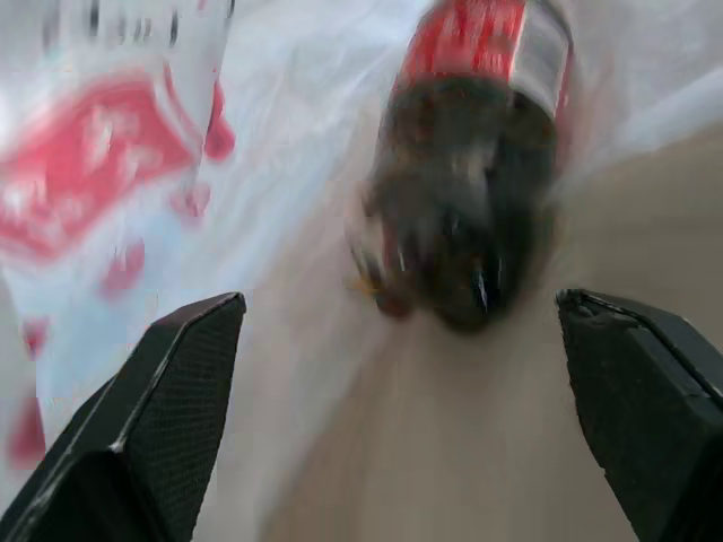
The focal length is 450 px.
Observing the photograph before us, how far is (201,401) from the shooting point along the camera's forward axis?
7.7 cm

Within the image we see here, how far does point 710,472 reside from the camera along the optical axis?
57 millimetres

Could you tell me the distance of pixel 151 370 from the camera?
0.07 meters

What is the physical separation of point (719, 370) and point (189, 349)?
0.264 feet

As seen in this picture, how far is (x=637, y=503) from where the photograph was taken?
71 millimetres

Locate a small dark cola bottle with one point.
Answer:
[475, 169]

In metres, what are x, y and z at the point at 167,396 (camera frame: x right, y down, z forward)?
(-0.028, 0.019, 0.065)

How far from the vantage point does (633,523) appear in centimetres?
7.3

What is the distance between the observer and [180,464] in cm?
6.8

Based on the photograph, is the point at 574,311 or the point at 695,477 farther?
the point at 574,311

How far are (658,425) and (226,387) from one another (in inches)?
3.02

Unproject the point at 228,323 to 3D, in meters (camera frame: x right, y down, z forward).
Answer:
(-0.027, 0.011, 0.093)

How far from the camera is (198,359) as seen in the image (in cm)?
7.6

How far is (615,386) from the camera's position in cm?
7.6

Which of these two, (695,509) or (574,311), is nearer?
(695,509)

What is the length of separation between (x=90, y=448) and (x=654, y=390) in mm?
78
